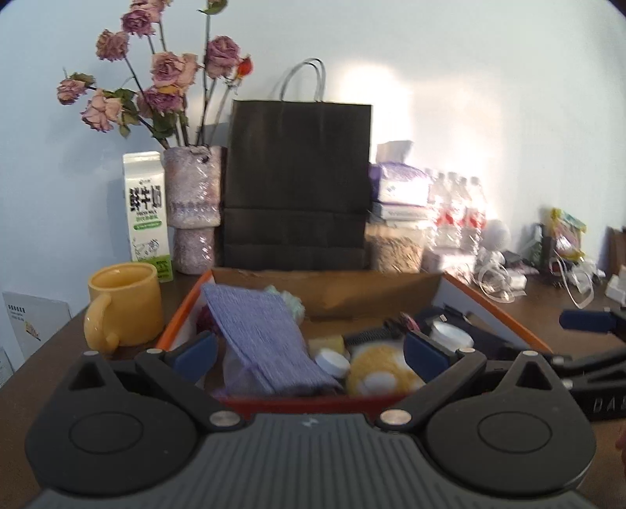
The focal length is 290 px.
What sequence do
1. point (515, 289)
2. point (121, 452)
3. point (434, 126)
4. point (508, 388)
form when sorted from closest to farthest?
1. point (121, 452)
2. point (508, 388)
3. point (515, 289)
4. point (434, 126)

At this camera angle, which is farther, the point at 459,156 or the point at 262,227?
the point at 459,156

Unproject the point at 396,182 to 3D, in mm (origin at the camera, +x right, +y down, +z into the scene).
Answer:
(150, -137, 480)

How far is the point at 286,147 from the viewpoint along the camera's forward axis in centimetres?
48.7

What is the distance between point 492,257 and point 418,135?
0.350 m

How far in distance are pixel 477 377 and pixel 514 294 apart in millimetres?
562

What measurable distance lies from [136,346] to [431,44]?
0.831 metres

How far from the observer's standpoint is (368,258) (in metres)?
0.558

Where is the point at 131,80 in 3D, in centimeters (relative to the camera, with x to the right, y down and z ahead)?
(-42.5, -43.1, 49.6)

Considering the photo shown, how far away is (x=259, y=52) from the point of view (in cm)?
50.9

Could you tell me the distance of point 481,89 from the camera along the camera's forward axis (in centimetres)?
55.2

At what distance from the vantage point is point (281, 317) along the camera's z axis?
0.293 meters

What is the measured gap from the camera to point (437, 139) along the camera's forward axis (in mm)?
590

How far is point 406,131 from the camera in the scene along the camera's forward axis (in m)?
0.582

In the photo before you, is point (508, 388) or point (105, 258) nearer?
point (508, 388)

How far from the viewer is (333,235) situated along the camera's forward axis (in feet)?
1.726

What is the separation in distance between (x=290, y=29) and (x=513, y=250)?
807mm

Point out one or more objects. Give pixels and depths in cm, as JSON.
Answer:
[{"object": "white plastic cup", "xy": [450, 335], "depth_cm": 23.9}, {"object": "milk carton", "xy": [147, 212], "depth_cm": 44.0}, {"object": "orange-edged cardboard box", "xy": [505, 319], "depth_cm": 26.0}, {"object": "black paper bag", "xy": [297, 188], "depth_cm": 50.5}, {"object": "yellow mug", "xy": [125, 302], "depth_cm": 27.8}, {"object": "purple cloth pouch", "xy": [266, 333], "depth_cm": 23.2}]
